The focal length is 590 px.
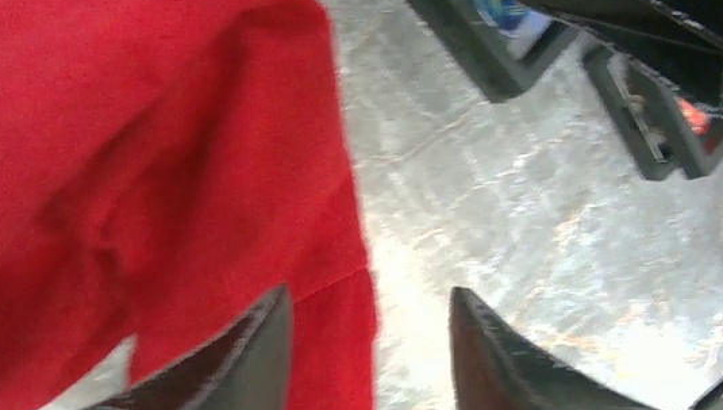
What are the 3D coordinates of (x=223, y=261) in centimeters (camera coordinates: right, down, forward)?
(-3.6, 1.5, 15.6)

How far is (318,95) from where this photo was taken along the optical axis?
0.167 metres

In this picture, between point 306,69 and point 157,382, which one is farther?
point 306,69

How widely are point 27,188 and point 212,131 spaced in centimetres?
4.4

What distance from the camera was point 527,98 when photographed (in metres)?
0.261

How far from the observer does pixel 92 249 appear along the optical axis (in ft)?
0.576

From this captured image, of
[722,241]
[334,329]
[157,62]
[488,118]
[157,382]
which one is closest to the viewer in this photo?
[157,382]

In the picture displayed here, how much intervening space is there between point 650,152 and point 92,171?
0.235 meters

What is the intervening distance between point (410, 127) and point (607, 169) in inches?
3.98

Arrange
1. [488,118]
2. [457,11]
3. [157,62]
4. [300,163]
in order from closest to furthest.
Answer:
[157,62] < [300,163] < [457,11] < [488,118]

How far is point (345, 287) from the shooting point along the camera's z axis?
205mm

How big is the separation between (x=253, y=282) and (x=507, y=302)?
0.455 ft

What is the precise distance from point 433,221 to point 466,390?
5.44 inches

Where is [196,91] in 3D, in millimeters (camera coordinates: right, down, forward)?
(-42, -29, 151)

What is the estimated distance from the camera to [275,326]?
0.396 ft

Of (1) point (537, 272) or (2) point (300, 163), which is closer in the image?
(2) point (300, 163)

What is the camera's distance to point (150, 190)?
0.165 metres

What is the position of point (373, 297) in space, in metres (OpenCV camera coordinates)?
(0.005, 0.035, 0.219)

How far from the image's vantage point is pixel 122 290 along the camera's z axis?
0.176m

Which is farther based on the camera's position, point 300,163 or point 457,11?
point 457,11

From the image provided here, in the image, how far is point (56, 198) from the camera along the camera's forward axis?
0.164 meters

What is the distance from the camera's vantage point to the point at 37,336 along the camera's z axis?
18.7cm

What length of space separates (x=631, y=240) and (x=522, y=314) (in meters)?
0.068
